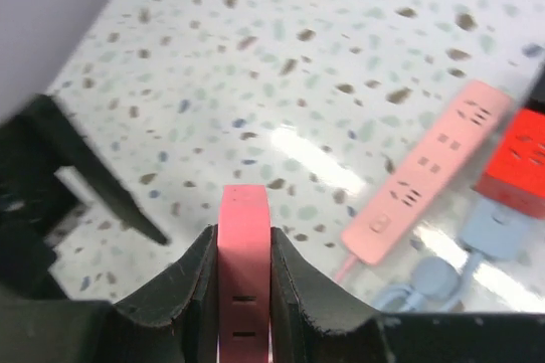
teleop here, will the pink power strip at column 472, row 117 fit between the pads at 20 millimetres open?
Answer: no
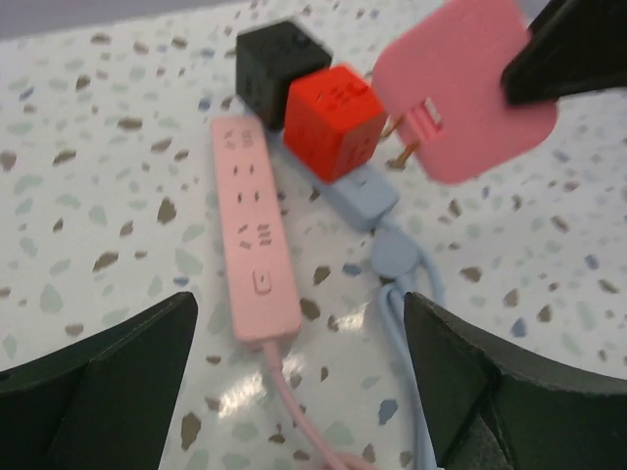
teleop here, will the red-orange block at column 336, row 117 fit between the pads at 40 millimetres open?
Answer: no
